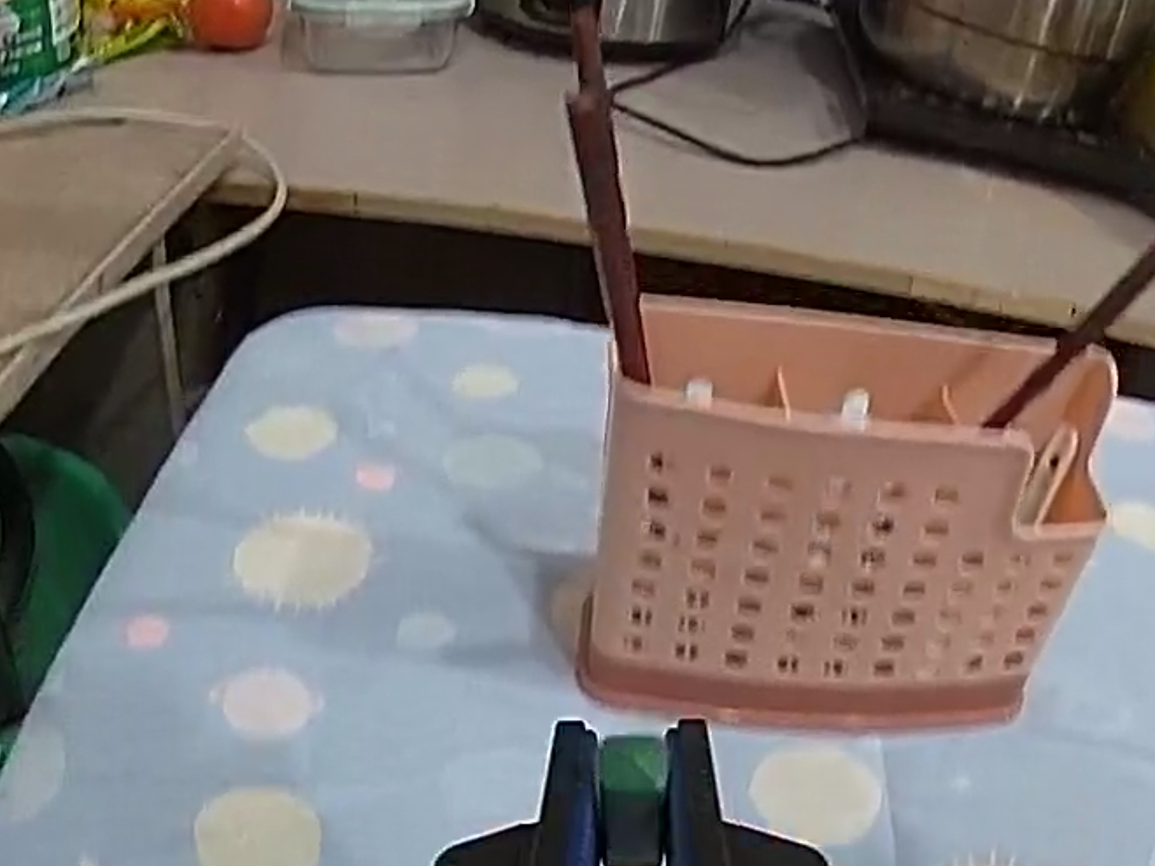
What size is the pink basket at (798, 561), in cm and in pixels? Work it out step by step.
Real size ≈ 15.9 cm
Edges: (824, 727), (872, 319)
Size in pixels = √((872 - 824)² + (727 - 319)²) = 411 px
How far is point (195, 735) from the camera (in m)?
0.374
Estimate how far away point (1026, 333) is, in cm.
70.0
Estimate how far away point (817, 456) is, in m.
0.335
